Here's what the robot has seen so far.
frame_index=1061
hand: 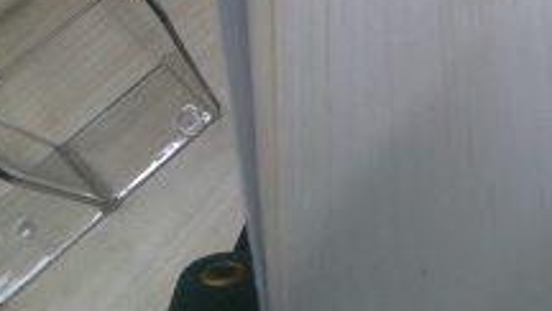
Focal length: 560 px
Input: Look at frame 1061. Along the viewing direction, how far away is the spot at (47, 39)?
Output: approximately 34.2 cm
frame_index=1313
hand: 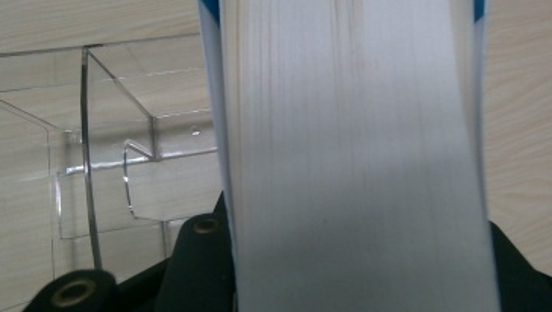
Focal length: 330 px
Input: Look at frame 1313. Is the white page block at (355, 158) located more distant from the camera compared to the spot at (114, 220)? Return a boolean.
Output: false
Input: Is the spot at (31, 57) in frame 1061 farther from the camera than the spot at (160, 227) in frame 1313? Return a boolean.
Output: true
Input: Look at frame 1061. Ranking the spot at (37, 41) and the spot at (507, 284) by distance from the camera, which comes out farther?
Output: the spot at (37, 41)
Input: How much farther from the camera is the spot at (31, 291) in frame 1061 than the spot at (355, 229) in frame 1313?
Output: 25.6 cm
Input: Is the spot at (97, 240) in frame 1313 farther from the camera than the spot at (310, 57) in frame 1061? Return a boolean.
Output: true
